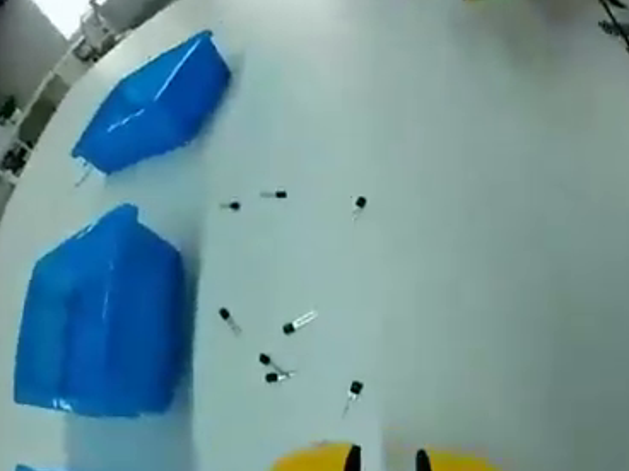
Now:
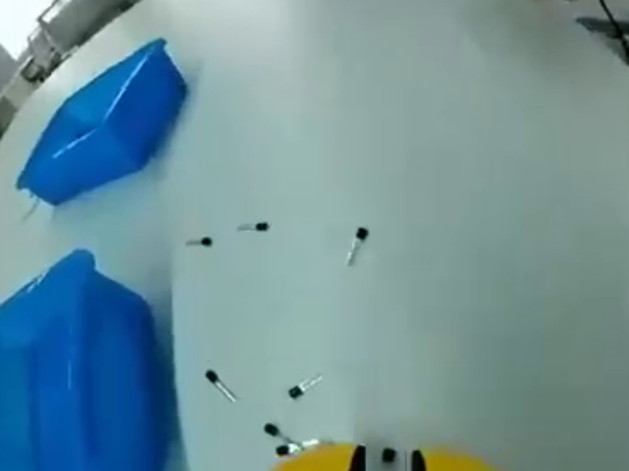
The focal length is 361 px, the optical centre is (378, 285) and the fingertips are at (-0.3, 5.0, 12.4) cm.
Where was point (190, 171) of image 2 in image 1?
[229, 147]
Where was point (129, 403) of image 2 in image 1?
[152, 331]
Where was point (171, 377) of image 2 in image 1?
[193, 315]
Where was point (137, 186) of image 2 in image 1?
[183, 158]
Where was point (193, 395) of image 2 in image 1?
[208, 329]
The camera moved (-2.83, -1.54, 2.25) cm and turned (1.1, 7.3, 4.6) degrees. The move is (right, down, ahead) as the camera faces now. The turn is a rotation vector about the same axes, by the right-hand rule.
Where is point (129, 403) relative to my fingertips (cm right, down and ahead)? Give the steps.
Same point in image 1: (152, 331)
Lens distortion: too large to triangulate
Depth by eye ≈ 13.3 cm
Right of the camera ≈ -11.7 cm
Down from the camera ≈ 5.5 cm
Offset = (right, down, depth) − fingertips = (-11.7, 5.5, 13.3) − (-0.3, 5.0, 12.4) = (-11.4, 0.5, 0.9) cm
If I closed now, would that point be between the fingertips? no
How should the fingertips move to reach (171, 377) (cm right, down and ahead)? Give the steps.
Same point in image 1: (193, 315)
Lens distortion: too large to triangulate
Depth by eye ≈ 15.7 cm
Right of the camera ≈ -10.5 cm
Down from the camera ≈ 4.7 cm
Offset = (right, down, depth) − fingertips = (-10.5, 4.7, 15.7) − (-0.3, 5.0, 12.4) = (-10.2, -0.3, 3.3) cm
If I closed now, would that point be between the fingertips? no
